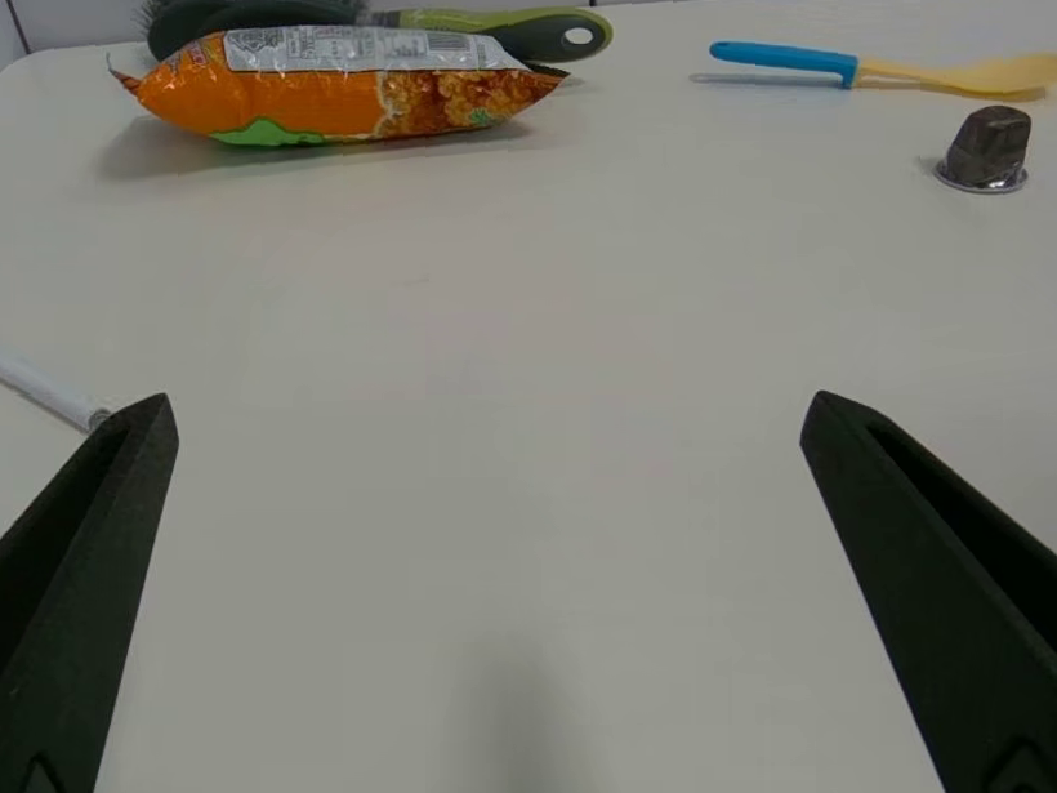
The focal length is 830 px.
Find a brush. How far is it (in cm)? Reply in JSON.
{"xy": [543, 38], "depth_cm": 44.8}
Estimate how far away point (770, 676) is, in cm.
19.6
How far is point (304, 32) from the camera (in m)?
0.409
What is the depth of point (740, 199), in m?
0.369
